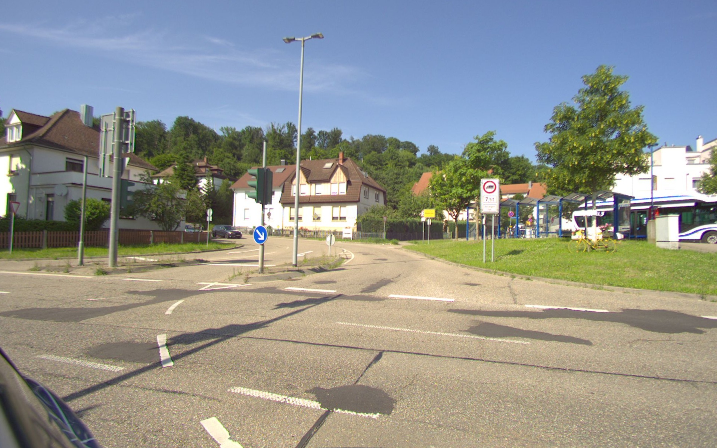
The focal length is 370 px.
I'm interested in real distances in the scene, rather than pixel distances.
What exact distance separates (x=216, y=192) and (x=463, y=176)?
190 ft

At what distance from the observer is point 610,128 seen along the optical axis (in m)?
17.5

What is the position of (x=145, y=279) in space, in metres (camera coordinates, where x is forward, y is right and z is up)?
(12.50, -6.97, -1.86)

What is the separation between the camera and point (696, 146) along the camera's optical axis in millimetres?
50544

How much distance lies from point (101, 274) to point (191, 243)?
18479 millimetres

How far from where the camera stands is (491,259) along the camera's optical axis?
59.5 feet

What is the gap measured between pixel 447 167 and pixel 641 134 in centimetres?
1409

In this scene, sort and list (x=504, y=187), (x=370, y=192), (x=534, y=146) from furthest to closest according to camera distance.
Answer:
(x=370, y=192)
(x=534, y=146)
(x=504, y=187)

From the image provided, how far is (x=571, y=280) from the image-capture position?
445 inches

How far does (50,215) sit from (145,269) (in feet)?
63.8

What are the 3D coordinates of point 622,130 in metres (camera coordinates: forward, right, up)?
(16.14, 11.67, 3.87)

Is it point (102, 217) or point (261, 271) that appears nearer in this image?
point (261, 271)

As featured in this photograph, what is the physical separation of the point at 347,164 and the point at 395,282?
42.9 metres

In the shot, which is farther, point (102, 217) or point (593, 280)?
point (102, 217)

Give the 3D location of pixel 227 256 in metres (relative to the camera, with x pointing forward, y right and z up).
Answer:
(24.98, -8.39, -2.20)

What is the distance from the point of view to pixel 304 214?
5070 centimetres

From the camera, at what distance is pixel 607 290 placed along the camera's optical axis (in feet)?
33.0

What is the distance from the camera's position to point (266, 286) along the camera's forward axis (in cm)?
1083

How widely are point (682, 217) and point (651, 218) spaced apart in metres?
4.01

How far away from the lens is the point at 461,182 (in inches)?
970

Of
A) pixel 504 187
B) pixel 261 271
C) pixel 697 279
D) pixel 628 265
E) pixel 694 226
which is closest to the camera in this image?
pixel 697 279

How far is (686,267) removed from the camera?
11776 millimetres

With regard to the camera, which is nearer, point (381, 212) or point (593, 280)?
point (593, 280)
